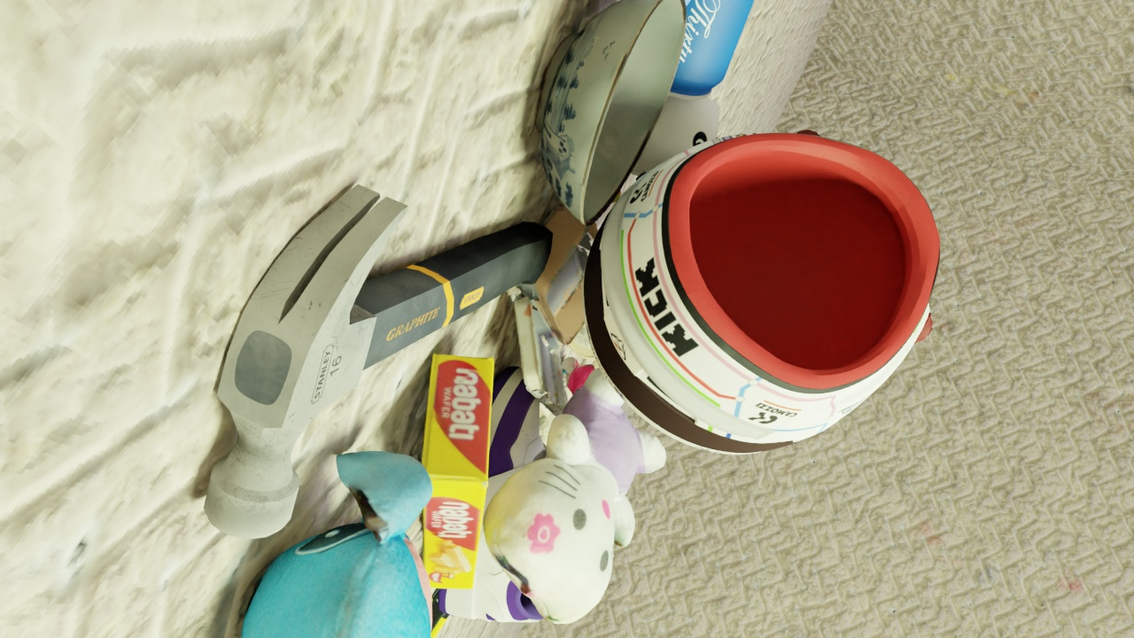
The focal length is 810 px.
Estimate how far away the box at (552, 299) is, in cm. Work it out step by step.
Opposite edges: (564, 209), (540, 403)
Physical size ≈ 17.0 cm
Apparent size = √((564 - 540)² + (403 - 209)²) = 195 px
Distance = focal length × physical size / apparent size = 810 × 17.0 / 195 = 70.6 cm
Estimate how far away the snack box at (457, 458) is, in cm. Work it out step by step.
Opposite edges: (460, 356), (447, 588)
Physical size ≈ 16.6 cm
Apparent size = √((460 - 447)² + (588 - 356)²) = 232 px
Distance = focal length × physical size / apparent size = 810 × 16.6 / 232 = 58.0 cm
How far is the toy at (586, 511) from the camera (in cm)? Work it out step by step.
Opposite edges: (652, 435), (524, 597)
Physical size ≈ 16.9 cm
Apparent size = √((652 - 524)² + (597 - 435)²) = 206 px
Distance = focal length × physical size / apparent size = 810 × 16.9 / 206 = 66.5 cm
